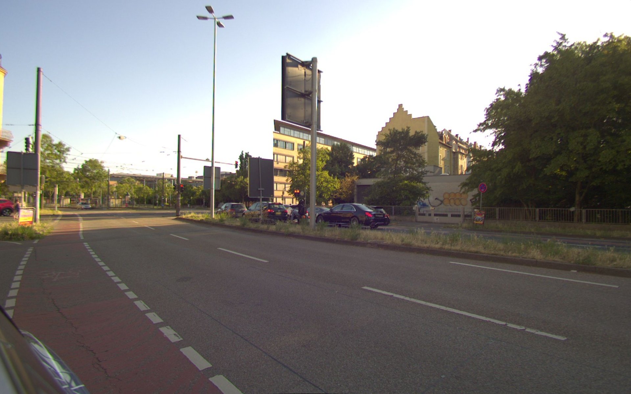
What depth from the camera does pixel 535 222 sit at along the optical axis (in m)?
21.8

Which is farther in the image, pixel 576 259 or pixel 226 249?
pixel 226 249

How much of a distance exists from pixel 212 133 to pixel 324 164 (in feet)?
93.5

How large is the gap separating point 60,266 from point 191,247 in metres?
3.76

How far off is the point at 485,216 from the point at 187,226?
18917 millimetres

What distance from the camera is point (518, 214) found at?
2614 cm

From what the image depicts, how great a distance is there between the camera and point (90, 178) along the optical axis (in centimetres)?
7492

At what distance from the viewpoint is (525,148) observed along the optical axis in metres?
23.8

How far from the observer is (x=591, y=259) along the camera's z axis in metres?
7.06

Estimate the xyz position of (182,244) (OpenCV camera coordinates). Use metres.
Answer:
(-4.60, 1.71, 11.83)

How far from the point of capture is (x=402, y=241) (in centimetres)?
999

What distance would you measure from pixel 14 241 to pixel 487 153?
2705cm

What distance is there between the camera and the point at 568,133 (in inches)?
774

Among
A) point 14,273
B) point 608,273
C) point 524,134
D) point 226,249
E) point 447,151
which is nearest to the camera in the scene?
point 608,273

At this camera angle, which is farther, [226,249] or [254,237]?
[254,237]

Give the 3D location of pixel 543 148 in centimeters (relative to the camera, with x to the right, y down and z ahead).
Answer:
(1337, -265, 1884)

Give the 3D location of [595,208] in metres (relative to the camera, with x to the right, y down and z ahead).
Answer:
(21.59, 0.96, 24.82)

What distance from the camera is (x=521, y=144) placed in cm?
2383

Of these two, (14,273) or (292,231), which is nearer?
(14,273)

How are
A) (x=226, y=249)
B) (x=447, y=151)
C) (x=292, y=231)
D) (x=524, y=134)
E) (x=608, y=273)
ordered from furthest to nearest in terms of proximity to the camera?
(x=447, y=151), (x=524, y=134), (x=292, y=231), (x=226, y=249), (x=608, y=273)

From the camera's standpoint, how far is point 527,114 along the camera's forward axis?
19.0 metres

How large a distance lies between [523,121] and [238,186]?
61.3 meters

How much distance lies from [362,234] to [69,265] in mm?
8776
